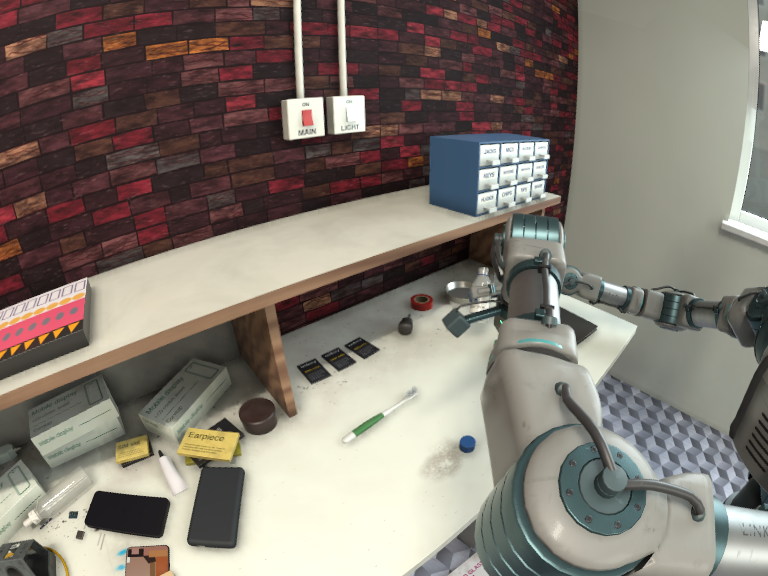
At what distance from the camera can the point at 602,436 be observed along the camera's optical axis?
0.161 metres

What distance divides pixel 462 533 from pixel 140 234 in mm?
1267

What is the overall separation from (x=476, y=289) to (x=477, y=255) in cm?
49.4

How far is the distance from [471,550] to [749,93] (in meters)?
2.071

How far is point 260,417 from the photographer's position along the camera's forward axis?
0.633m

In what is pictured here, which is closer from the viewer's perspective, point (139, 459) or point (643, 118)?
point (139, 459)

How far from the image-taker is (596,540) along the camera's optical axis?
0.131 meters

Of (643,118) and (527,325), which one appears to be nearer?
(527,325)

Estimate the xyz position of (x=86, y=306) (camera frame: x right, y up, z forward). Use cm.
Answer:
(-43.4, -2.7, 44.2)

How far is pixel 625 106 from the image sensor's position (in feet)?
4.363

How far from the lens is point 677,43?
1020mm

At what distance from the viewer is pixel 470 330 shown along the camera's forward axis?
3.037 ft

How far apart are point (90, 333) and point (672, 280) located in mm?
1990

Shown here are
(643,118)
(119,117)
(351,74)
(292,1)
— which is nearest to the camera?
(119,117)

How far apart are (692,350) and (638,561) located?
1.852 meters

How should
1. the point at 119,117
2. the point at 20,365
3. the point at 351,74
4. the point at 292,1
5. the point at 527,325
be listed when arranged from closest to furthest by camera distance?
1. the point at 527,325
2. the point at 20,365
3. the point at 119,117
4. the point at 292,1
5. the point at 351,74

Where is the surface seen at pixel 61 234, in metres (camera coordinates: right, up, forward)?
(-0.581, 0.096, 0.514)

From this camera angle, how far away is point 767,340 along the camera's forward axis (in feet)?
1.199

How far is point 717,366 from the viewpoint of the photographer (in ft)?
4.247

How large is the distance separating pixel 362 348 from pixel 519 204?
0.514m

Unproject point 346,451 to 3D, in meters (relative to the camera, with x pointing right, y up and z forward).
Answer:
(-0.064, -0.278, 0.609)

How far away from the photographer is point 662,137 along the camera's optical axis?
124.9 cm

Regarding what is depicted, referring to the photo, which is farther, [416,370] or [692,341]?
[692,341]
